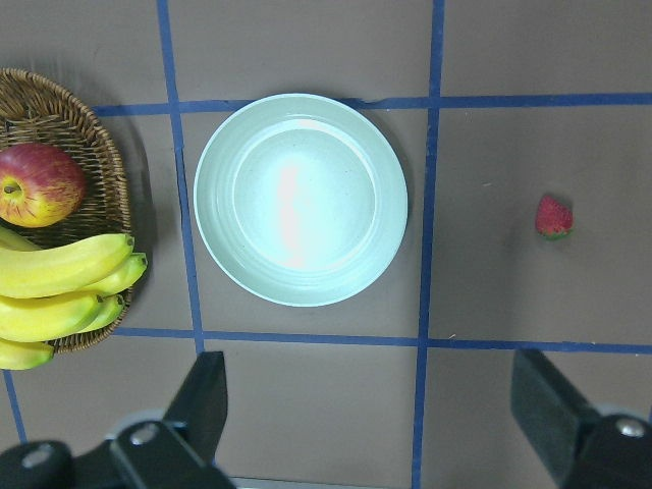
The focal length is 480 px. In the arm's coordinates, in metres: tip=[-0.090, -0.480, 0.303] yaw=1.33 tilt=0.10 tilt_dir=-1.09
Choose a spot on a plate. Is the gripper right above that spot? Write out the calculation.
Plate: at (300, 198)
Going straight down, the gripper lands at: (378, 198)
Gap right in the image ≈ -0.074 m
Gap up in the image ≈ -0.001 m
Image right, in the arm's axes = (cos(yaw), sin(yaw)) = (cos(1.33), sin(1.33)) = (0.238, 0.971)
Image up, in the arm's axes = (-sin(yaw), cos(yaw)) = (-0.971, 0.238)
Move = gap right × image right + gap up × image up = -0.074 × (0.238, 0.971) + (-0.001) × (-0.971, 0.238) = (-0.017, -0.072) m
Target = tip + move = (-0.090, -0.480) + (-0.017, -0.072) = (-0.107, -0.552) m
Length of the move = √((-0.017)² + (-0.072)²) = 0.074 m
Lined up (within 0.02 m)? 0.074 ≥ 0.02, so no
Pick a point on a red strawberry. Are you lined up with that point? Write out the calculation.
Red strawberry: at (553, 223)
Going straight down, the gripper lands at: (378, 198)
Gap right in the image ≈ 0.151 m
Gap up in the image ≈ -0.020 m
Image right, in the arm's axes = (cos(yaw), sin(yaw)) = (cos(1.33), sin(1.33)) = (0.238, 0.971)
Image up, in the arm's axes = (-sin(yaw), cos(yaw)) = (-0.971, 0.238)
Move = gap right × image right + gap up × image up = 0.151 × (0.238, 0.971) + (-0.020) × (-0.971, 0.238) = (0.055, 0.142) m
Target = tip + move = (-0.090, -0.480) + (0.055, 0.142) = (-0.035, -0.338) m
Length of the move = √(0.055² + 0.142²) = 0.152 m
Lined up (within 0.02 m)? 0.152 ≥ 0.02, so no
